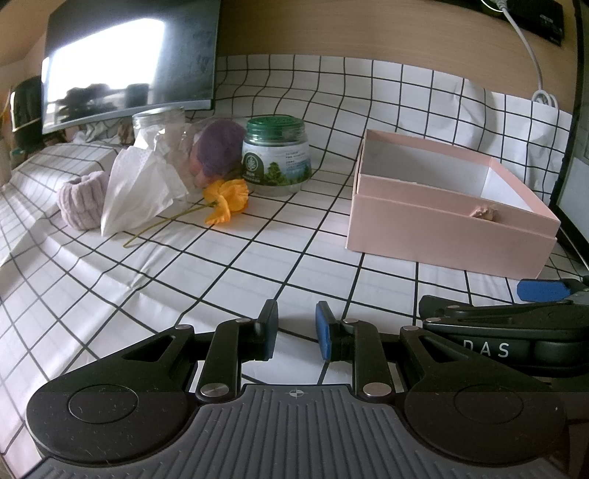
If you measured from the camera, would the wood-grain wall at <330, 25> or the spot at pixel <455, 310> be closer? The spot at pixel <455, 310>.
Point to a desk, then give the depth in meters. <258, 265>, 0.21 m
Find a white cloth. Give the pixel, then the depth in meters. <405, 95>, 0.35 m
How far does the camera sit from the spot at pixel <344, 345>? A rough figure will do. 0.10 m.
